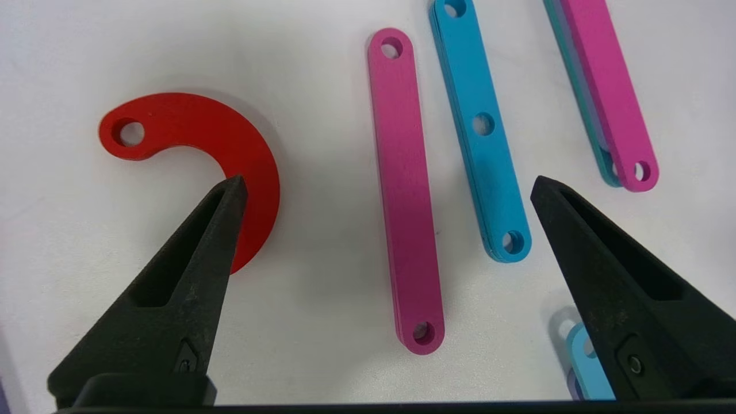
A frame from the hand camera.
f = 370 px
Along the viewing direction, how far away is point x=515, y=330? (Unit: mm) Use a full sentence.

From the viewpoint of this photo, point x=515, y=330 is 162 mm away.

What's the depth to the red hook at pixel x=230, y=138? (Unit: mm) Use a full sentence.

The red hook at pixel x=230, y=138 is at a depth of 135 mm.

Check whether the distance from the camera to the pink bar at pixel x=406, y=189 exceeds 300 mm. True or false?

False.

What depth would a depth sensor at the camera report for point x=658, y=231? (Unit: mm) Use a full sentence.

Point x=658, y=231 sits 184 mm from the camera.

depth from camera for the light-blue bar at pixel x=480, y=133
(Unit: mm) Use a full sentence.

Seen from the camera, the light-blue bar at pixel x=480, y=133 lies at a depth of 164 mm.

